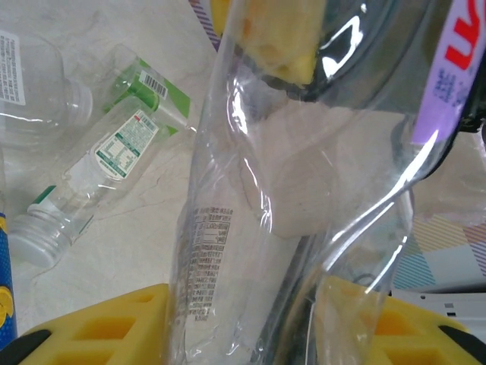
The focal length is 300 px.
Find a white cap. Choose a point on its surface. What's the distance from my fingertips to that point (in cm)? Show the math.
Where the fingertips would meet: pixel (241, 296), depth: about 9.3 cm
White cap: pixel (81, 102), depth: about 25.5 cm
Ahead = object depth - fingertip depth = 25.5 - 9.3 = 16.2 cm
Right of the fingertips: about -13.6 cm
Down from the fingertips: about -10.5 cm
Distance = sqrt(ahead^2 + right^2 + down^2) = sqrt(16.2^2 + (-13.6)^2 + (-10.5)^2) = 23.6 cm
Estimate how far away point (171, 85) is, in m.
0.339
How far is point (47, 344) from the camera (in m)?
0.057
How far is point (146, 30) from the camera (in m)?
0.428
